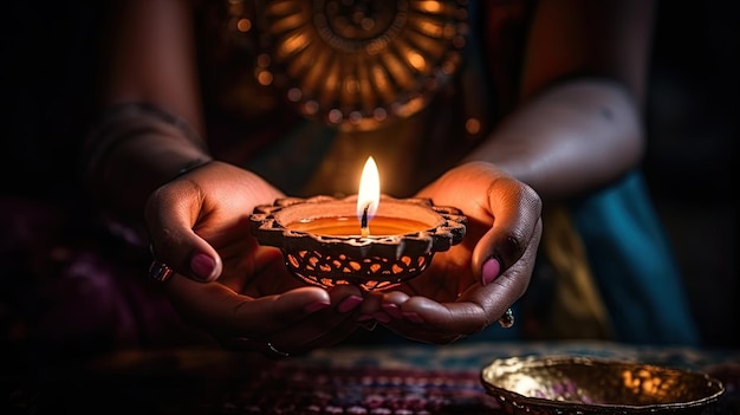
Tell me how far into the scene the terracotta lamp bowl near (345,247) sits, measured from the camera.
26.9 inches
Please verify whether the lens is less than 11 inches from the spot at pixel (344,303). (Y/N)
N
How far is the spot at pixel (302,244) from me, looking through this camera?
27.3 inches
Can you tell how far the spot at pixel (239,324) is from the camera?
28.3 inches
